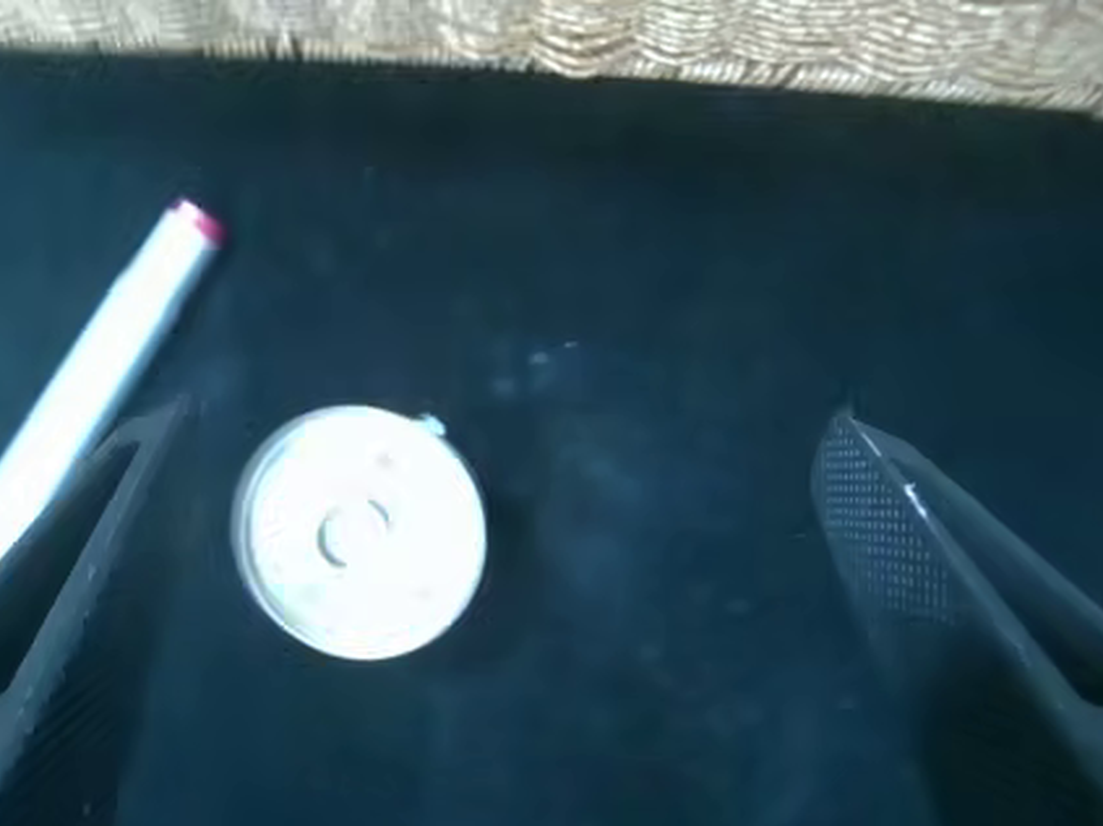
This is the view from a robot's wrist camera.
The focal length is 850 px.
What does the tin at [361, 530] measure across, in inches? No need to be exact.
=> 3 in
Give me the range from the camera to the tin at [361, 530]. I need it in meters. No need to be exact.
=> 0.22 m
